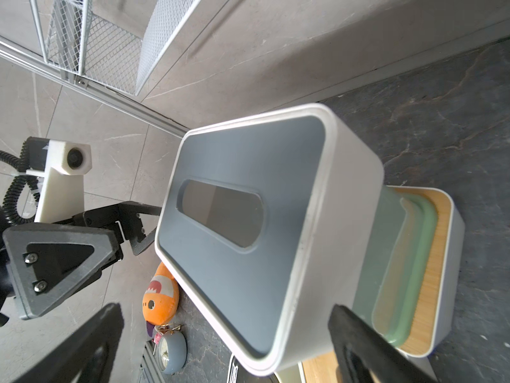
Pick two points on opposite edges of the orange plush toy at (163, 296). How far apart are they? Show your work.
Real size ≈ 9.5 cm
Edge pixels: (147, 288), (177, 303)
Apparent size = sqrt((177 - 147)^2 + (303 - 288)^2) = 34 px
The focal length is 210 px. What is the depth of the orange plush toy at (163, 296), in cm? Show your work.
Depth = focal length * real size / apparent size = 210 * 9.5 / 34 = 58.7 cm
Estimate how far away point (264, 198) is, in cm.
11.8
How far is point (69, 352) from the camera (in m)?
0.066
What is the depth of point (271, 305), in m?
0.099
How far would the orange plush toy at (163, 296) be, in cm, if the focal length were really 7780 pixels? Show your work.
Depth = focal length * real size / apparent size = 7780 * 9.5 / 34 = 2173.8 cm
